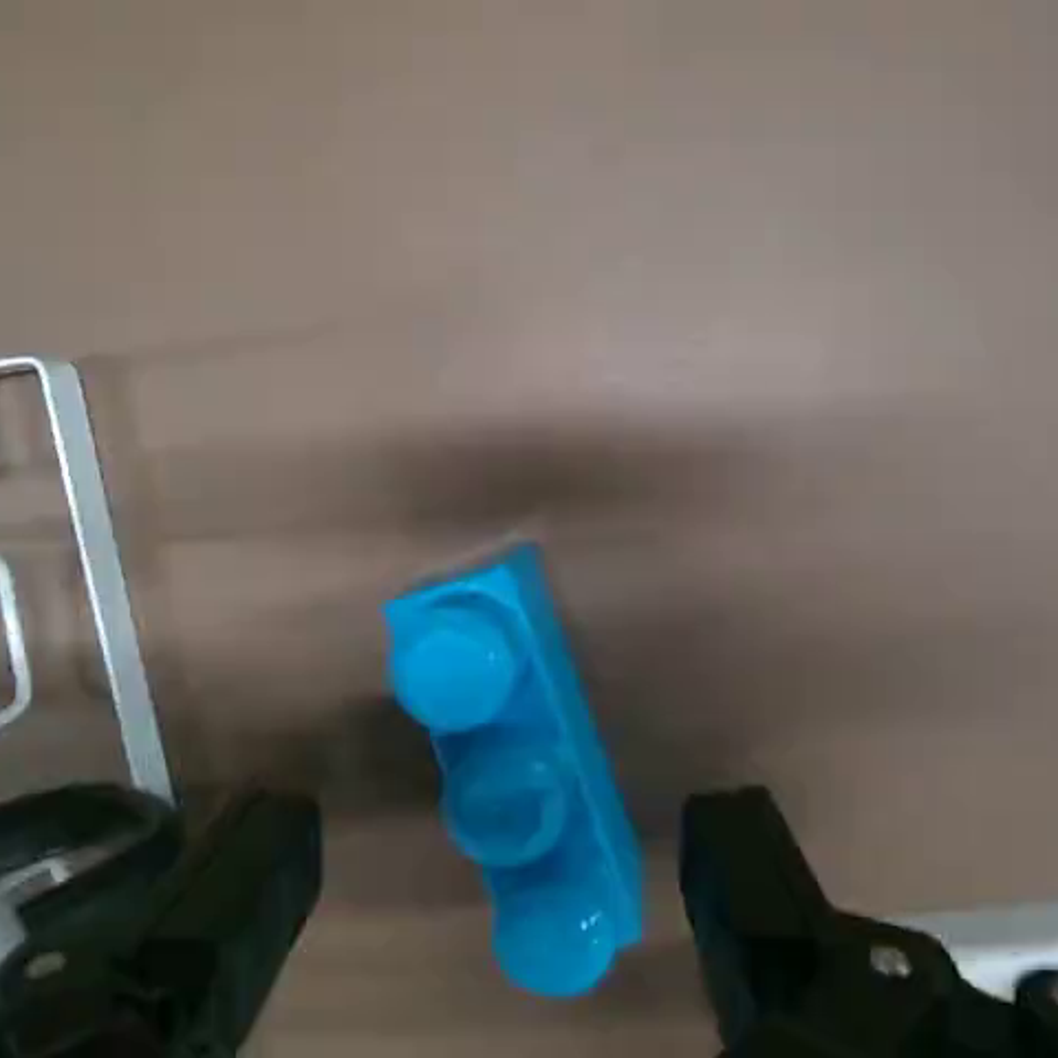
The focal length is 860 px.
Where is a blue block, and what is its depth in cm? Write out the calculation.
Location: (481, 662)
Opposite edges: (451, 578), (590, 985)
Apparent size = √((590 - 451)² + (985 - 578)²) = 430 px
Real size ≈ 9.3 cm
Distance from the camera = focal length · real size / apparent size = 860 · 9.3 / 430 = 18.6 cm
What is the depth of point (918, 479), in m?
0.22
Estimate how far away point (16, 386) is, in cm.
23.1
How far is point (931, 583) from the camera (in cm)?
21.9
